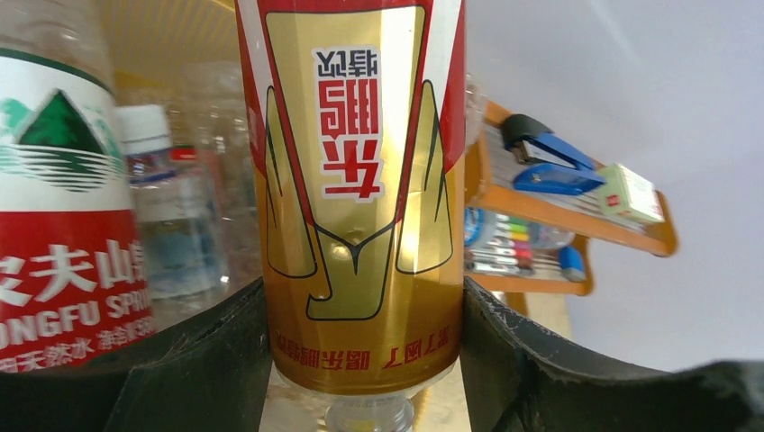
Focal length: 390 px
**Switching sharp focus from the red label at 75,308 to the bottle at 170,188, should the focus distance move nearer or farther?**
farther

**If the picture were flipped upside down, would the bottle at 170,188 be below the red label at 75,308?**
yes

**Suppose the gripper grabbed at its current spot and missed the red label at 75,308; from the camera's view, was the miss to the left or right of the red label at 75,308?**
right

**For which would a laser rangefinder at the camera measure a shorter light flight time: the bottle at 170,188 or the red label at 75,308?**
the red label

